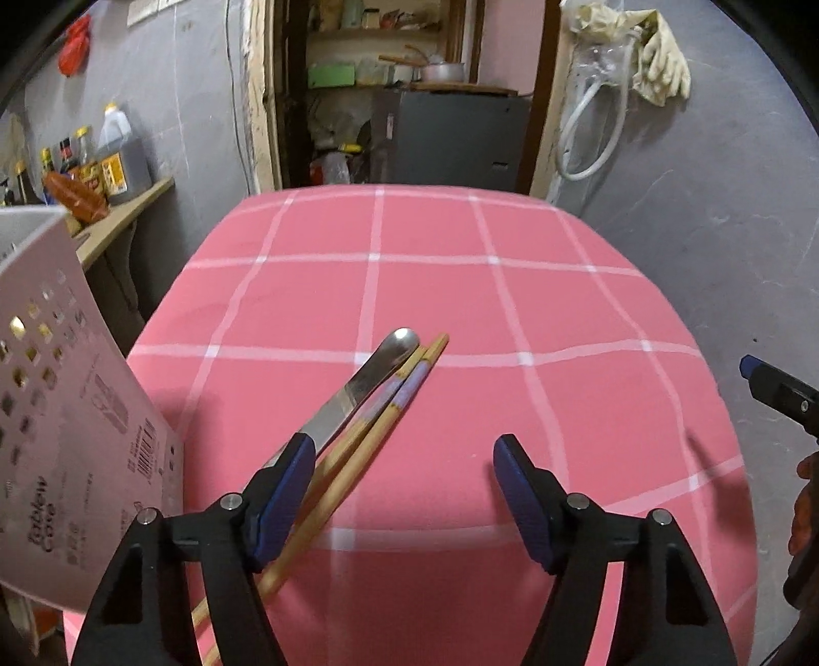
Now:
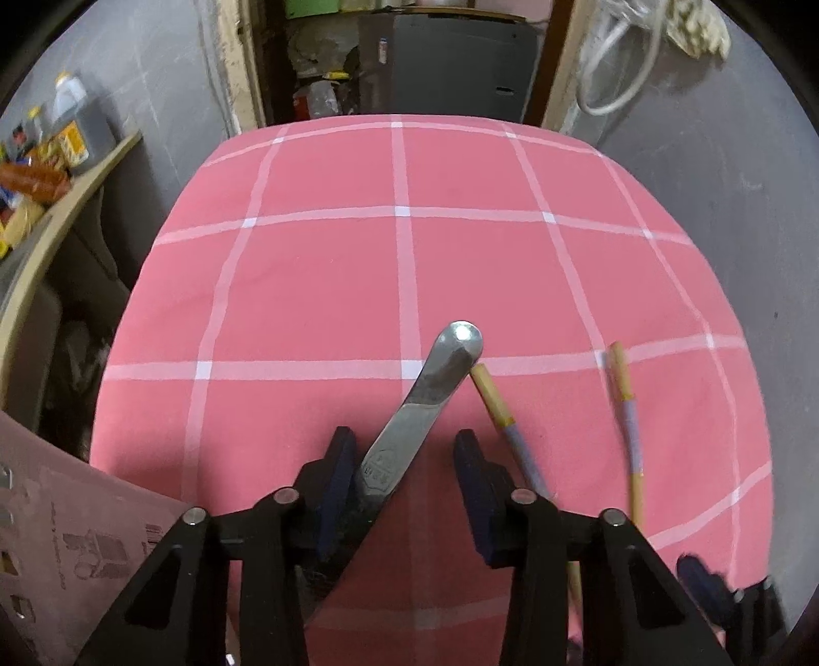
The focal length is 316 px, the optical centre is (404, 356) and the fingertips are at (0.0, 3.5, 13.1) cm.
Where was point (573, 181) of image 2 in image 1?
[523, 232]
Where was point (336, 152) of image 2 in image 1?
[331, 214]
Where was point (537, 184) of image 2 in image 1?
[488, 235]
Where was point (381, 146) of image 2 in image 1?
[365, 209]
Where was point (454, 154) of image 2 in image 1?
[423, 216]
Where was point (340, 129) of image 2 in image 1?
[336, 195]
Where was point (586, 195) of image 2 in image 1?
[533, 242]
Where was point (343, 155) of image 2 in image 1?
[336, 216]
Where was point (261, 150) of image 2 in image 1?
[274, 208]
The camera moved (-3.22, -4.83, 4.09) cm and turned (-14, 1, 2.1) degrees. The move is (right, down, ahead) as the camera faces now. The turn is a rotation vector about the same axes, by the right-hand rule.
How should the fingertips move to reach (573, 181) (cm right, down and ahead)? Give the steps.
Match in image 1: (523, 232)
Lens distortion: too large to triangulate
Estimated depth ≈ 20.6 cm
Right of the camera ≈ 14.1 cm
Down from the camera ≈ -14.7 cm
From the fingertips = (right, down, depth) - fingertips = (14.1, -14.7, 20.6) - (0.0, 3.5, 13.1) = (14.1, -18.2, 7.5) cm
Would closing now pinch that exact spot? no
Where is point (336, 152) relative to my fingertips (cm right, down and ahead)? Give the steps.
Match in image 1: (331, 214)
Lens distortion: too large to triangulate
Estimated depth ≈ 19.9 cm
Right of the camera ≈ -5.2 cm
Down from the camera ≈ -15.4 cm
From the fingertips = (right, down, depth) - fingertips = (-5.2, -15.4, 19.9) - (0.0, 3.5, 13.1) = (-5.2, -18.9, 6.8) cm
Would closing now pinch that exact spot? no
